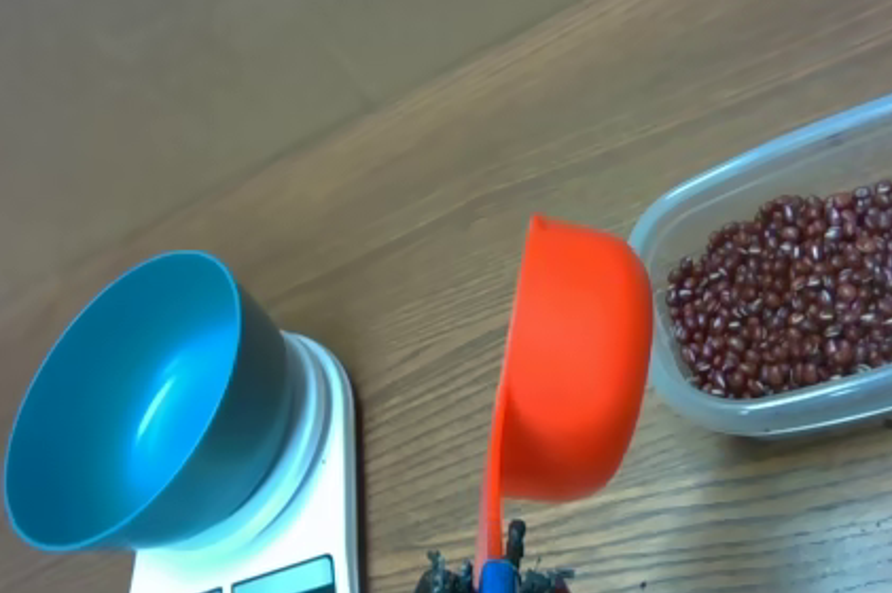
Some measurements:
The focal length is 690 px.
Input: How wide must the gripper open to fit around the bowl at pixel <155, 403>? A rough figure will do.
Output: around 16cm
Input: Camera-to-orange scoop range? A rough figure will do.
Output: around 13cm
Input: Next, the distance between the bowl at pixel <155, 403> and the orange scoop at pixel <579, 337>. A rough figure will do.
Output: around 39cm
